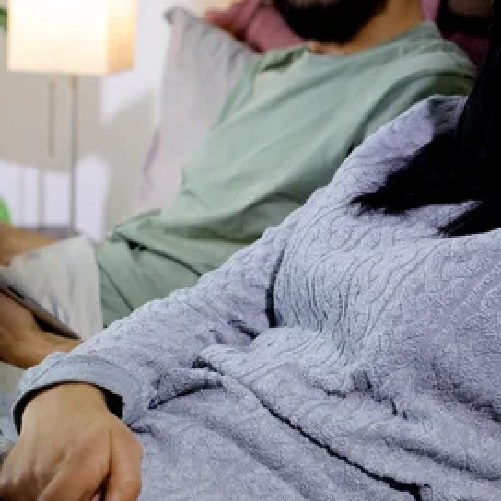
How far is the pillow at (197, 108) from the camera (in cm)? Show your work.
Edge pixels: (183, 7), (150, 211)
Physical size ≈ 34.9 cm
Apparent size = sqrt((183 - 150)^2 + (211 - 7)^2) = 207 px
Focal length ≈ 1420 px
Distance from the camera = focal length * physical size / apparent size = 1420 * 34.9 / 207 = 239.4 cm
